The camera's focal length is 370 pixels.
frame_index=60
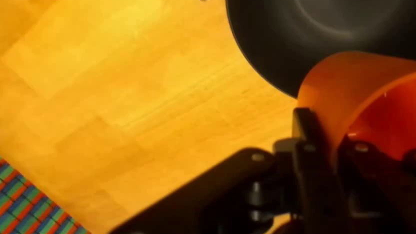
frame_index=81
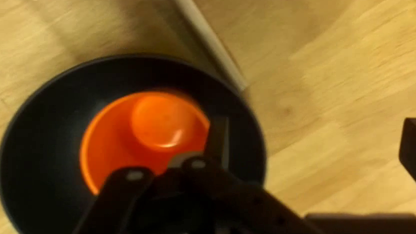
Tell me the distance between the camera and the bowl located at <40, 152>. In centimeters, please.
The bowl located at <40, 152> is at a depth of 26.5 centimetres.
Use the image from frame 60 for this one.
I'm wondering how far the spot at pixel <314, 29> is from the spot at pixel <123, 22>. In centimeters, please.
The distance separating the spot at pixel <123, 22> and the spot at pixel <314, 29> is roughly 21.0 centimetres.
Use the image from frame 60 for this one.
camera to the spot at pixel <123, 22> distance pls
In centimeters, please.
The distance from the camera to the spot at pixel <123, 22> is 41.1 centimetres.
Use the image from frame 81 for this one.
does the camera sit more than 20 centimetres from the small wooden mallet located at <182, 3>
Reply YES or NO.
YES.
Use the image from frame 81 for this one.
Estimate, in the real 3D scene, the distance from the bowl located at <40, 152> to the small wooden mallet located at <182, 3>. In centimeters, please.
The distance of the bowl located at <40, 152> from the small wooden mallet located at <182, 3> is about 14.3 centimetres.
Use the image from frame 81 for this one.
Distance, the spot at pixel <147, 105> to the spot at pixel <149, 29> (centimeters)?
Measured point to point, the spot at pixel <147, 105> and the spot at pixel <149, 29> are 5.7 centimetres apart.
